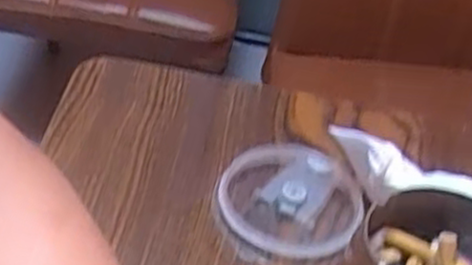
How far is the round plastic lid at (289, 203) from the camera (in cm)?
42.9
